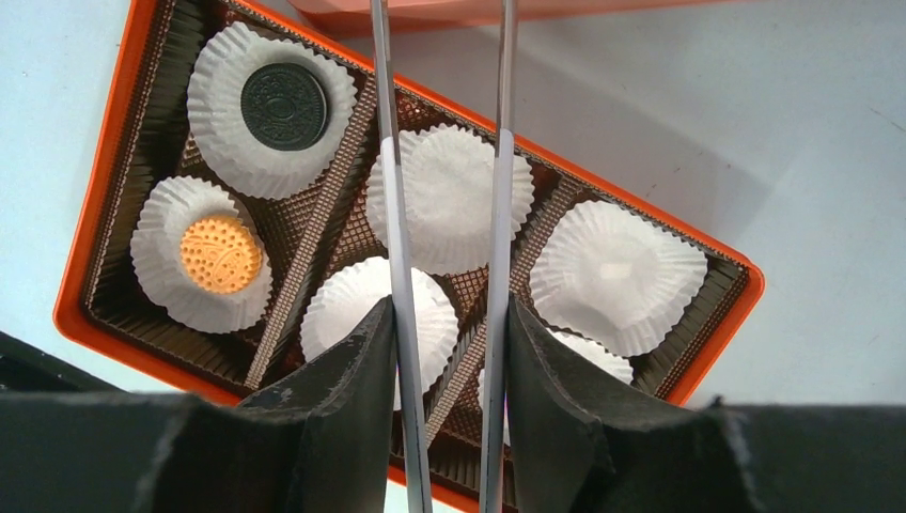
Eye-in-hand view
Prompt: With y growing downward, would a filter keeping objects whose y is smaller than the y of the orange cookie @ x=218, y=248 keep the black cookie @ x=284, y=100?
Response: yes

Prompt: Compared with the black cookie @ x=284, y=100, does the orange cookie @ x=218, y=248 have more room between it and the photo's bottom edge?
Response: no

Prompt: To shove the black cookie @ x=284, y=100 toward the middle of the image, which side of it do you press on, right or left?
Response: left

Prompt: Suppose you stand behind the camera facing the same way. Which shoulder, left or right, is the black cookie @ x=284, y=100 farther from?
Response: right

